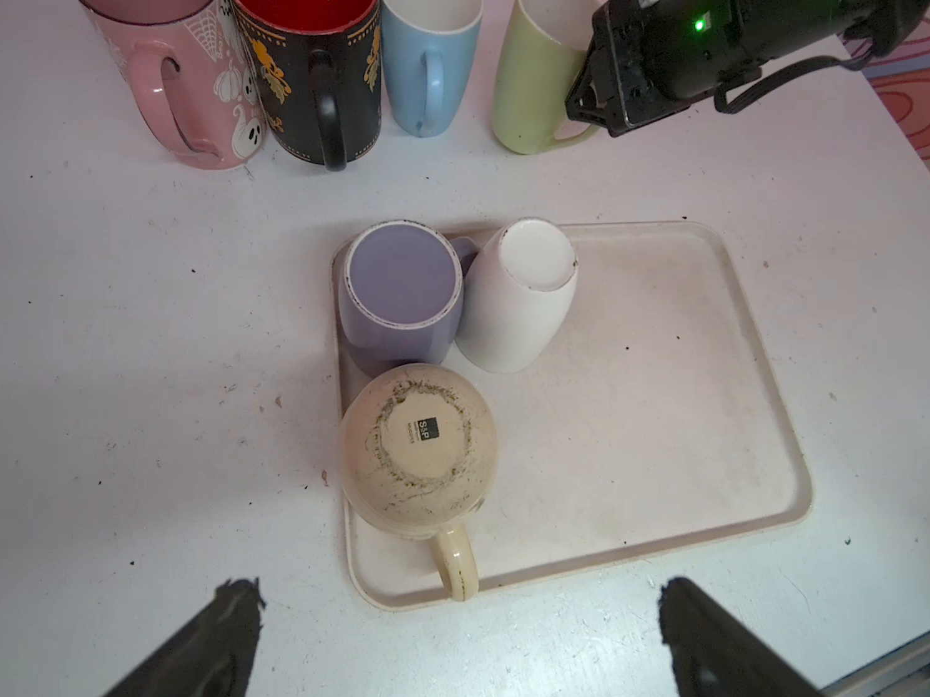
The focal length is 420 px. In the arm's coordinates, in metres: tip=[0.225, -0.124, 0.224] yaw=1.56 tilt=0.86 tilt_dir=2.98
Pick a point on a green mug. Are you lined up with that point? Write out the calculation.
Green mug: at (547, 40)
Where the gripper would land if lowered straight down: (403, 568)
Offset right in the picture ≈ 0.085 m
Offset up in the picture ≈ 0.342 m
Picture right, in the arm's axes = (cos(yaw), sin(yaw)) = (cos(1.56), sin(1.56)) = (0.011, 1.000)
Picture up, in the arm's axes = (-sin(yaw), cos(yaw)) = (-1.000, 0.011)
Move = offset right × picture right + offset up × picture up = 0.085 × (0.011, 1.000) + 0.342 × (-1.000, 0.011) = (-0.341, 0.089) m
Goal = tip + move = (0.225, -0.124) + (-0.341, 0.089) = (-0.116, -0.035) m
Length of the move = √((-0.341)² + 0.089²) = 0.352 m
Lined up (within 0.02 m)? 0.352 ≥ 0.02, so no
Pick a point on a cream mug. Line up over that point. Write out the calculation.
Cream mug: at (417, 425)
Where the gripper would land if lowered straight down: (403, 568)
Offset right in the picture ≈ 0.000 m
Offset up in the picture ≈ 0.071 m
Picture right, in the arm's axes = (cos(yaw), sin(yaw)) = (cos(1.56), sin(1.56)) = (0.011, 1.000)
Picture up, in the arm's axes = (-sin(yaw), cos(yaw)) = (-1.000, 0.011)
Move = offset right × picture right + offset up × picture up = 0.000 × (0.011, 1.000) + 0.071 × (-1.000, 0.011) = (-0.071, 0.001) m
Goal = tip + move = (0.225, -0.124) + (-0.071, 0.001) = (0.154, -0.123) m
Length of the move = √((-0.071)² + 0.001²) = 0.071 m
Lined up before moving (within 0.02 m)? 0.071 ≥ 0.02, so no
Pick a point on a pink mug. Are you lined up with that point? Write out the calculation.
Pink mug: at (176, 45)
Where the gripper would land if lowered straight down: (403, 568)
Offset right in the picture ≈ -0.161 m
Offset up in the picture ≈ 0.289 m
Picture right, in the arm's axes = (cos(yaw), sin(yaw)) = (cos(1.56), sin(1.56)) = (0.011, 1.000)
Picture up, in the arm's axes = (-sin(yaw), cos(yaw)) = (-1.000, 0.011)
Move = offset right × picture right + offset up × picture up = -0.161 × (0.011, 1.000) + 0.289 × (-1.000, 0.011) = (-0.291, -0.158) m
Goal = tip + move = (0.225, -0.124) + (-0.291, -0.158) = (-0.066, -0.282) m
Length of the move = √((-0.291)² + (-0.158)²) = 0.331 m
Lined up (within 0.02 m)? 0.331 ≥ 0.02, so no
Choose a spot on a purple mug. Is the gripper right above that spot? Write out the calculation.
Purple mug: at (401, 266)
Where the gripper would land if lowered straight down: (403, 568)
Offset right in the picture ≈ -0.013 m
Offset up in the picture ≈ 0.166 m
Picture right, in the arm's axes = (cos(yaw), sin(yaw)) = (cos(1.56), sin(1.56)) = (0.011, 1.000)
Picture up, in the arm's axes = (-sin(yaw), cos(yaw)) = (-1.000, 0.011)
Move = offset right × picture right + offset up × picture up = -0.013 × (0.011, 1.000) + 0.166 × (-1.000, 0.011) = (-0.166, -0.011) m
Goal = tip + move = (0.225, -0.124) + (-0.166, -0.011) = (0.059, -0.135) m
Length of the move = √((-0.166)² + (-0.011)²) = 0.166 m
Lined up (within 0.02 m)? 0.166 ≥ 0.02, so no
